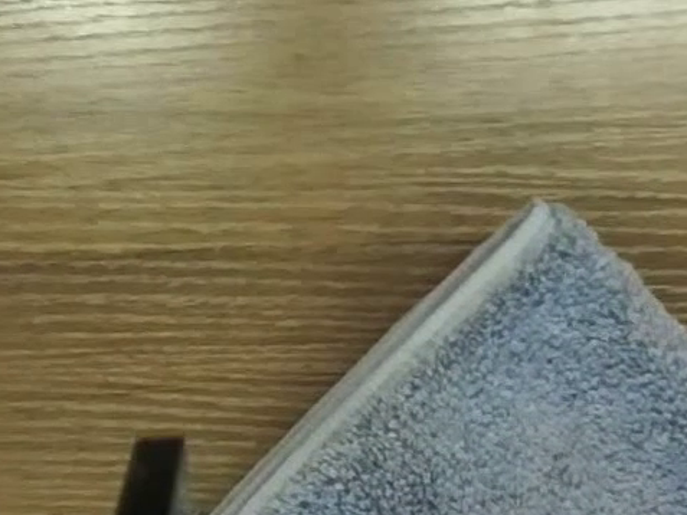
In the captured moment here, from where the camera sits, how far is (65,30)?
0.293 meters

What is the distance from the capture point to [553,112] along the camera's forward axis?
0.283 meters

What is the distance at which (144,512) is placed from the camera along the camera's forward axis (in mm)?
128

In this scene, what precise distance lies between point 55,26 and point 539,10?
5.09 inches

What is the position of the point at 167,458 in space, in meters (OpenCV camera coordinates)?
(-0.024, 0.028, 0.144)

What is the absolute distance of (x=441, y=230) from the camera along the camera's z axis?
286 millimetres

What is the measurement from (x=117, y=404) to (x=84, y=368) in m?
0.014

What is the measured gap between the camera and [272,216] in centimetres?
28.9

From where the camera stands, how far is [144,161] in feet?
0.957

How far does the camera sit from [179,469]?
0.142 m

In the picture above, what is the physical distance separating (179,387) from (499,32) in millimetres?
128

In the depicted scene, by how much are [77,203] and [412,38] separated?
10.1cm

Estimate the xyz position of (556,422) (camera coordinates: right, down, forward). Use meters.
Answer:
(0.053, 0.041, 0.261)

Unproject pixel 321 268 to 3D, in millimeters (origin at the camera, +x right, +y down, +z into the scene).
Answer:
(-6, 3, 288)

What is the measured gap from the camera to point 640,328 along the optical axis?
25.7 cm

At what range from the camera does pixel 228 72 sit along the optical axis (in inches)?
11.38

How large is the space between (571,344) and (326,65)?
9.8 cm
